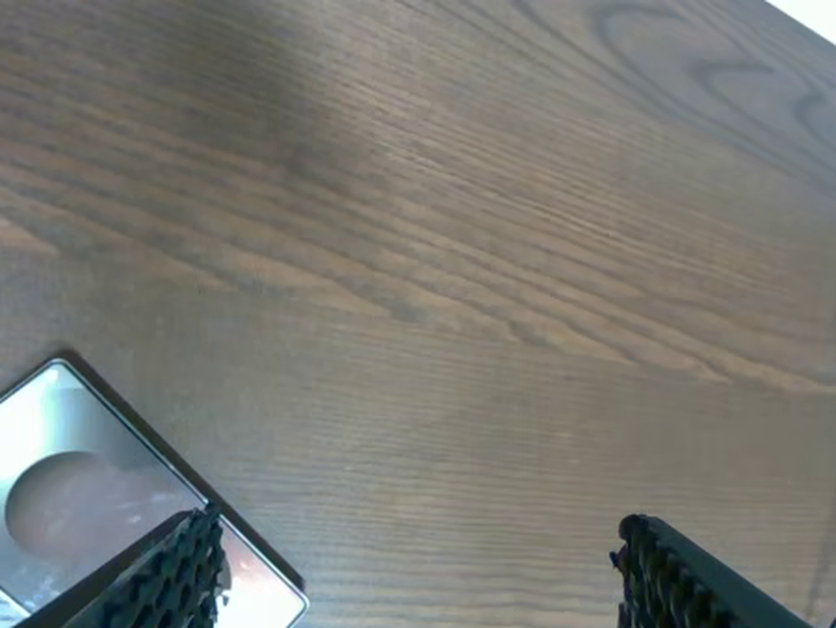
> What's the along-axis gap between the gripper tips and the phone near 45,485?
Approximately 12.4 centimetres
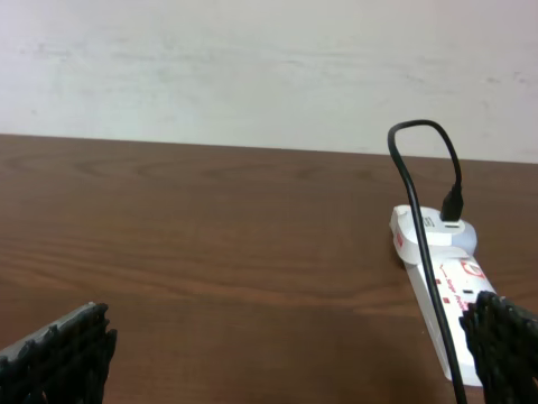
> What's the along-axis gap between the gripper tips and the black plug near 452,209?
Approximately 23.2 centimetres
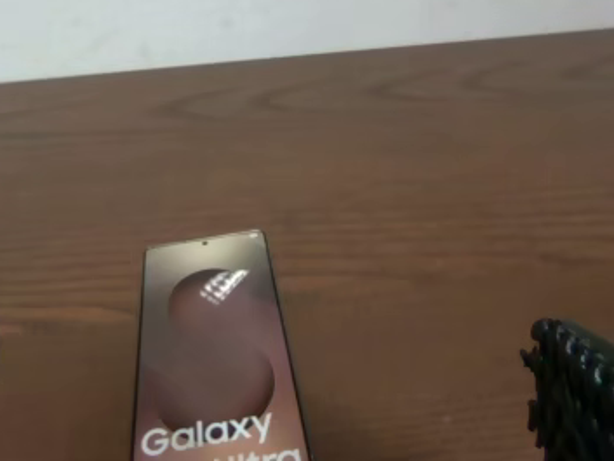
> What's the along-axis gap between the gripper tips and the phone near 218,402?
Approximately 11.4 centimetres
